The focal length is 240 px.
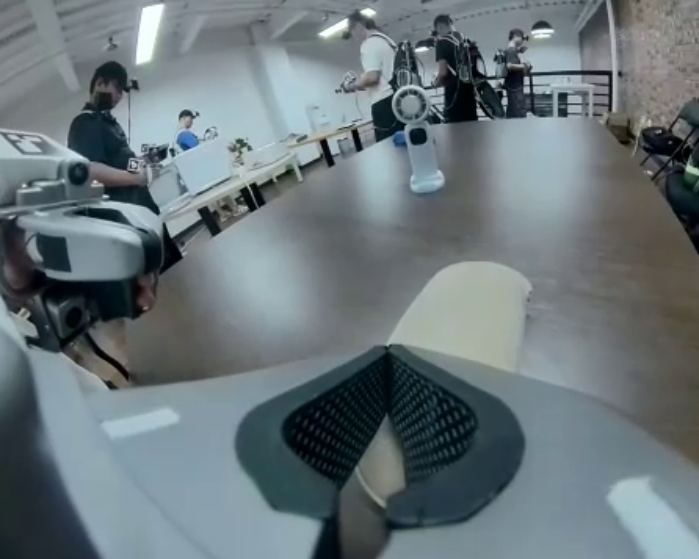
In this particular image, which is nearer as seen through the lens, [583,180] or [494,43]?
[583,180]

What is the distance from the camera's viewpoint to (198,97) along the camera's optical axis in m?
2.941

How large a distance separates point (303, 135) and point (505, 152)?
7.474 ft

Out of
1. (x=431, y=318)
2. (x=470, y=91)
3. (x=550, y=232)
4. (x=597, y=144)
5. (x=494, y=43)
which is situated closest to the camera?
(x=431, y=318)

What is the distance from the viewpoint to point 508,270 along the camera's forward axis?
0.151 m

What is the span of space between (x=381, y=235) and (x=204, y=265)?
346 mm

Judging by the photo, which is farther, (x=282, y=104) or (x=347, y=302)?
(x=282, y=104)

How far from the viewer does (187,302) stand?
0.352 m

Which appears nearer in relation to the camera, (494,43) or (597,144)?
(597,144)

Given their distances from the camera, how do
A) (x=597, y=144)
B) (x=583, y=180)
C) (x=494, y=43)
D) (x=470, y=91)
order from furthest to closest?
(x=494, y=43) → (x=470, y=91) → (x=597, y=144) → (x=583, y=180)

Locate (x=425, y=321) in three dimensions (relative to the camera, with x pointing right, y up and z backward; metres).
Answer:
(0.049, -0.029, -0.152)

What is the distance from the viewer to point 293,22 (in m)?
2.539

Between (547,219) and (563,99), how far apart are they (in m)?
4.153

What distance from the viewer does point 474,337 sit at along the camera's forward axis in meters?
0.133

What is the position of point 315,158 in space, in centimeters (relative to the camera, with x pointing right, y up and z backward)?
(-69.5, 224.5, -410.8)

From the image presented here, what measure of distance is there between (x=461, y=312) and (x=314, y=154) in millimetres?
4623

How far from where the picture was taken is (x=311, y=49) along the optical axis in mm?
3465

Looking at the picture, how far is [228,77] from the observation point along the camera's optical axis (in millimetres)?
3034

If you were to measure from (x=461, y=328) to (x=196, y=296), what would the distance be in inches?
14.93

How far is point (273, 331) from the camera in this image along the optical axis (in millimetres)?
252

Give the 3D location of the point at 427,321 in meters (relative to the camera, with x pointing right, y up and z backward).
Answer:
(0.050, -0.029, -0.151)

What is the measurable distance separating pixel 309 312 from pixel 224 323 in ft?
0.385

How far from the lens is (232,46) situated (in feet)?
9.122
